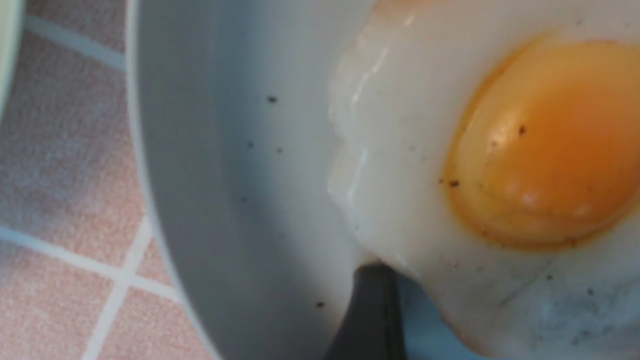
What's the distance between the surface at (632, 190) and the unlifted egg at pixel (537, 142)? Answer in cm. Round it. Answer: Approx. 2 centimeters.
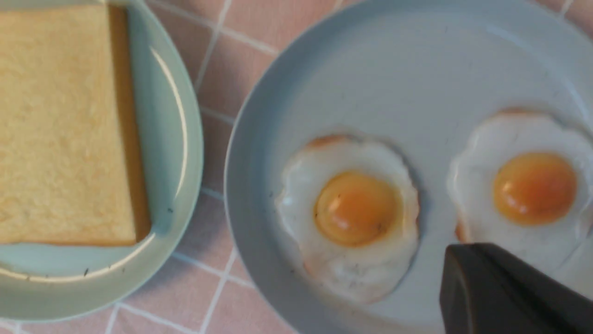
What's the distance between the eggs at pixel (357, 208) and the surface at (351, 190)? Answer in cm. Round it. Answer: Approx. 1 centimeter.
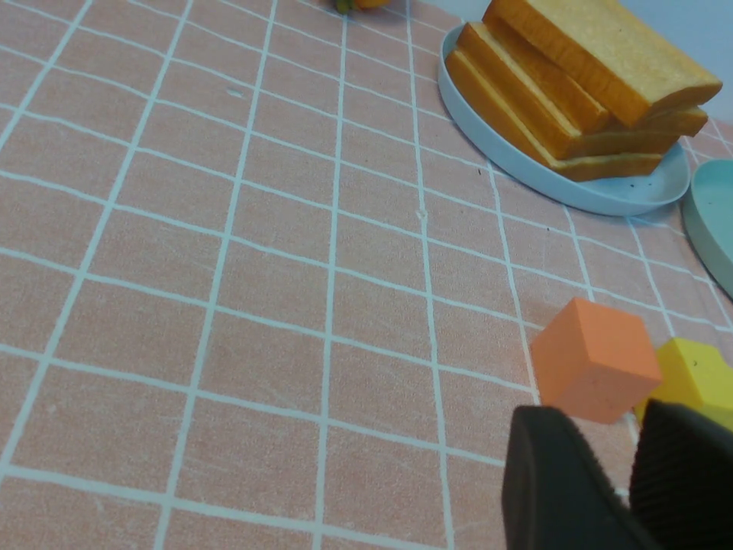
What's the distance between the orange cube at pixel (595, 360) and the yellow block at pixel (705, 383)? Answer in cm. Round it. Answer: Approx. 6 centimeters.
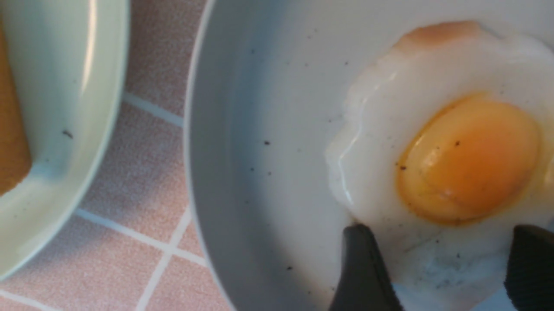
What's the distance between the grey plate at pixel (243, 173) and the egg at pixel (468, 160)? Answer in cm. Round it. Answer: Approx. 6 centimeters.
